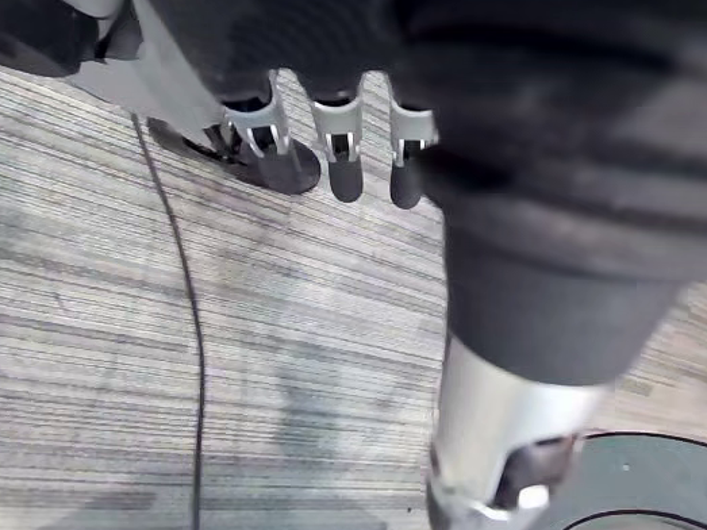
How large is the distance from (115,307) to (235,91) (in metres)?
0.48

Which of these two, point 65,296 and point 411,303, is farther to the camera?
point 411,303

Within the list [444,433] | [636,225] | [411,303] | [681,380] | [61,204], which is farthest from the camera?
[681,380]

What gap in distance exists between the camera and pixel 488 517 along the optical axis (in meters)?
0.07

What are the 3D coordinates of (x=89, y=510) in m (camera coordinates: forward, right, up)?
(0.513, -0.315, -0.295)

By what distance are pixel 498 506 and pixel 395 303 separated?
52.8cm

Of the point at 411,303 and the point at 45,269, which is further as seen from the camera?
the point at 411,303

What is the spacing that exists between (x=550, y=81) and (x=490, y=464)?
54 mm

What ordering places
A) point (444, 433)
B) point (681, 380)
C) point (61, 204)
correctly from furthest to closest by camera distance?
point (681, 380)
point (61, 204)
point (444, 433)

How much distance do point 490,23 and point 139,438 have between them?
0.59 meters

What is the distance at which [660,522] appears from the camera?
325mm

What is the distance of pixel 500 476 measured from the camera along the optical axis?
61 millimetres

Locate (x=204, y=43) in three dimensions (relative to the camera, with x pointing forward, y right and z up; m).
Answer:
(0.065, -0.022, 0.034)

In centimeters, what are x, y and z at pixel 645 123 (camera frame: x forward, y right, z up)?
(3.6, 2.7, 1.3)

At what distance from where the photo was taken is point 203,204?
48.8cm

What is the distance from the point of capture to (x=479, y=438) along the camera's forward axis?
62 mm

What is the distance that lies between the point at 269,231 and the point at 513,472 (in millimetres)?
480

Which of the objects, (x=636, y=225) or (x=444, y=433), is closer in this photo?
(x=636, y=225)

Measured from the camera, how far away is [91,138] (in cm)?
44.5

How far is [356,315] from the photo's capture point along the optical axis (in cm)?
57.6

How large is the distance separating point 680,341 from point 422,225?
0.69 metres

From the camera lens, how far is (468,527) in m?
0.07

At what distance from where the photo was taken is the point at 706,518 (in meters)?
0.30
